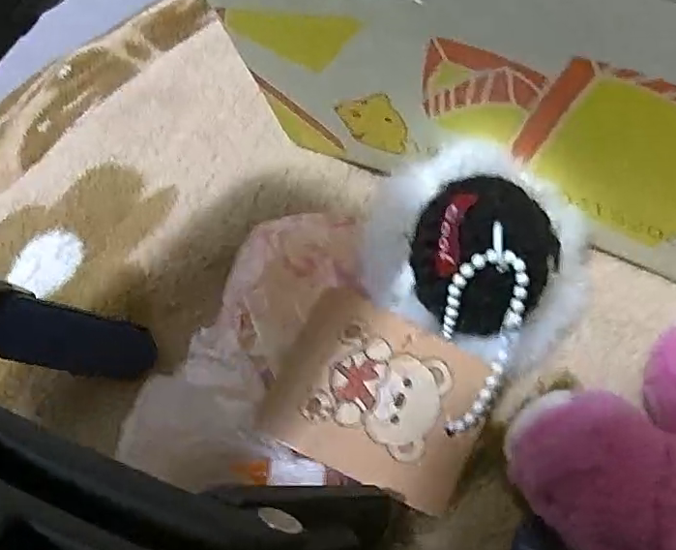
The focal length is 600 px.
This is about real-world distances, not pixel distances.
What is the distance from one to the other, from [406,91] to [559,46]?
53 mm

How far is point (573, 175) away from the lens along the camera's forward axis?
0.142 meters

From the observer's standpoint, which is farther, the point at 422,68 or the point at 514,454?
the point at 422,68

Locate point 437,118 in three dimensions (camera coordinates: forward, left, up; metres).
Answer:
(0.160, -0.027, 0.044)

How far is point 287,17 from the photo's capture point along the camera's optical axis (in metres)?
0.160

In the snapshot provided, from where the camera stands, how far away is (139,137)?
0.868 ft

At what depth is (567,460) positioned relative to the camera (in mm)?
97

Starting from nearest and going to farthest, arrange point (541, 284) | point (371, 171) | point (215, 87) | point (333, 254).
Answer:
point (541, 284)
point (333, 254)
point (371, 171)
point (215, 87)

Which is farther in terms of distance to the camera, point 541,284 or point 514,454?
point 541,284

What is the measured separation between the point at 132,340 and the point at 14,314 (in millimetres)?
41

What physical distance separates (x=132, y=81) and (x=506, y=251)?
10.35 inches

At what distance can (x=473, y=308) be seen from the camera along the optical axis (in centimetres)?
12.8

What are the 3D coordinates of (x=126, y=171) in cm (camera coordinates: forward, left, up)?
(24.9, 9.2, 4.8)

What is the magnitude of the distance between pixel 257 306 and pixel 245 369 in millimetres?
18

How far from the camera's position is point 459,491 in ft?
0.427

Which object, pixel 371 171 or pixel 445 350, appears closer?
pixel 445 350

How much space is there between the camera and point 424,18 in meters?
0.131

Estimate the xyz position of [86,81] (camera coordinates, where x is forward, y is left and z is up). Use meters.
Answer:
(0.344, 0.158, 0.128)

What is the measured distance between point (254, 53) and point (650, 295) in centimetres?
14.1

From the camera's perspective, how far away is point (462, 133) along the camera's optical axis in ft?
0.518

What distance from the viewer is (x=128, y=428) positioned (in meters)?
0.143

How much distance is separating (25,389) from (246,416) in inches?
4.04

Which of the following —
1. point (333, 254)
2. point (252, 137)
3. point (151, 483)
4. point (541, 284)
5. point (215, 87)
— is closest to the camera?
point (151, 483)
